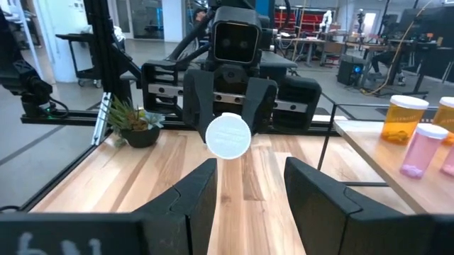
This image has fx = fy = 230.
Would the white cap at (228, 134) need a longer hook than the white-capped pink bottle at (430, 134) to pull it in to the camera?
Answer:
no
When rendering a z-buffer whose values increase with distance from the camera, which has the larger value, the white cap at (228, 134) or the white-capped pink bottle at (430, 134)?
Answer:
the white-capped pink bottle
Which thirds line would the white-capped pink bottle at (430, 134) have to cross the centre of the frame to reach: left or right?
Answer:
left
